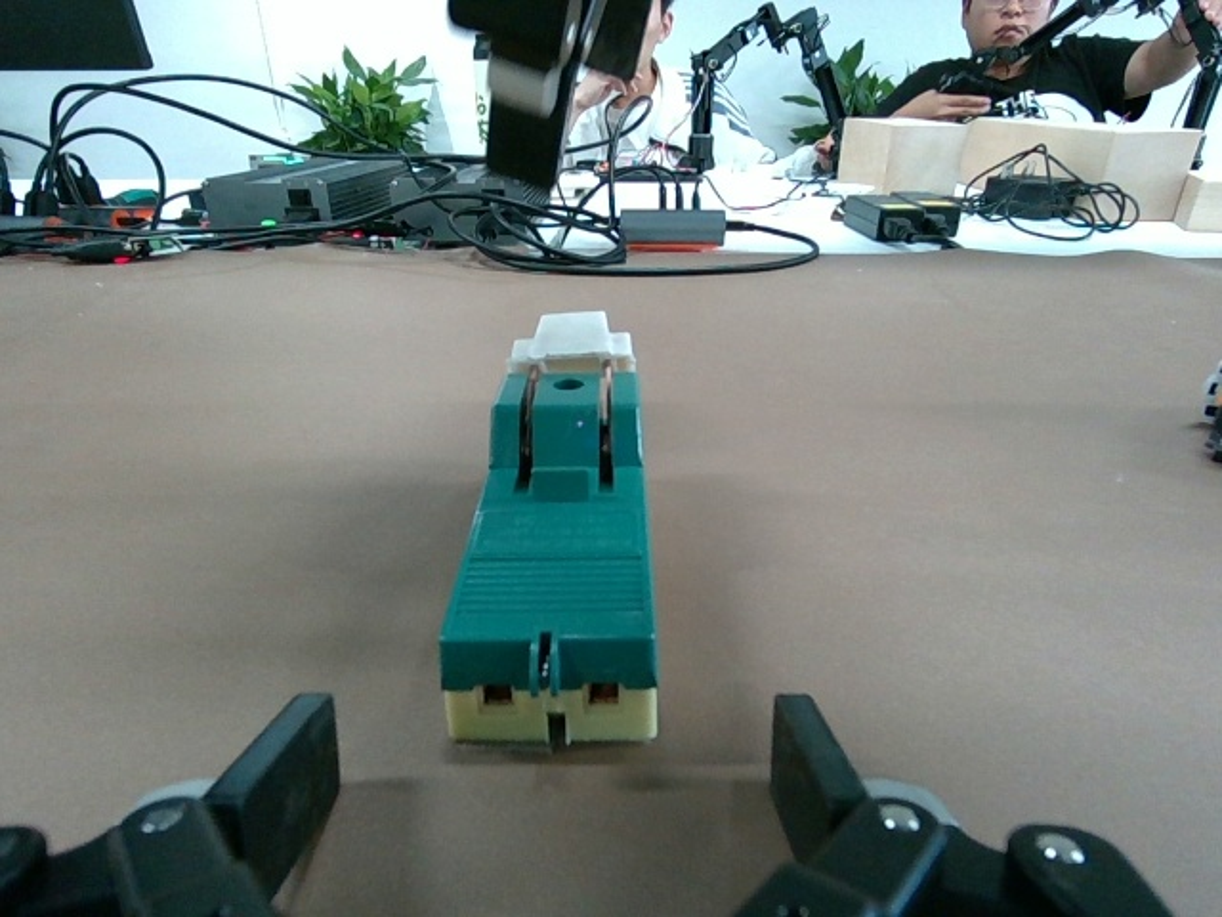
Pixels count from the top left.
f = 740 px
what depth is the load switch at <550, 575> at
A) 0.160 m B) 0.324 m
A
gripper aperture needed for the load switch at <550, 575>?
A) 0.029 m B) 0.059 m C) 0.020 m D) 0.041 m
D
